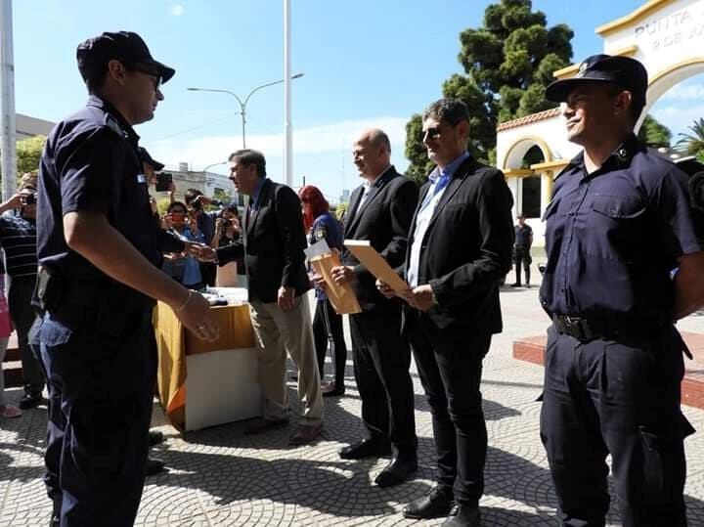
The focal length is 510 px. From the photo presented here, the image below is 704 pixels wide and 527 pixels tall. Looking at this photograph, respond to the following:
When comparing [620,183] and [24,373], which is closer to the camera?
[620,183]

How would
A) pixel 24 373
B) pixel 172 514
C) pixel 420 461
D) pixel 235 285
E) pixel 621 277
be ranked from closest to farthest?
pixel 621 277
pixel 172 514
pixel 420 461
pixel 24 373
pixel 235 285

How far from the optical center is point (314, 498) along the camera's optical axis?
9.01ft

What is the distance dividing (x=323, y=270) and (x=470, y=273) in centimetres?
100

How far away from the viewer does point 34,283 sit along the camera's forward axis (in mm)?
4180

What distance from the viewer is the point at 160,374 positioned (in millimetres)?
3984

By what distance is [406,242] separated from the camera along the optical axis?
284 cm

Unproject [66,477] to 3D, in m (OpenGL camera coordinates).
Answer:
(-0.94, -0.71, -1.70)

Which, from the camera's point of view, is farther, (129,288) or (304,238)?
(304,238)

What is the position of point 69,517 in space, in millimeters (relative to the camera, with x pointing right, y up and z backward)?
(-921, -830, -1674)

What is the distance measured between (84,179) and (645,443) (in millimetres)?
1972

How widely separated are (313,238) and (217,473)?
2.12 metres

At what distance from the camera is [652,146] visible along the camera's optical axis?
1.92 metres

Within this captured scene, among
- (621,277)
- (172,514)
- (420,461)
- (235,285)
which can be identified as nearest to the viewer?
(621,277)

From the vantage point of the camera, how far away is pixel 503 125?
19.6 meters

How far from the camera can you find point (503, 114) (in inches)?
965

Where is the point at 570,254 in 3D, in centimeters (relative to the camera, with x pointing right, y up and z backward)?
(78, 3, -184)

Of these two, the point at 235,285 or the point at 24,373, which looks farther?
the point at 235,285

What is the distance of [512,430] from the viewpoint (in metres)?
3.60

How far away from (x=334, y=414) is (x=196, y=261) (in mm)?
2715

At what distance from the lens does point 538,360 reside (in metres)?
5.29

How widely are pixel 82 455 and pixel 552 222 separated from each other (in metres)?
1.85

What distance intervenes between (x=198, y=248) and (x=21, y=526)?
5.52ft
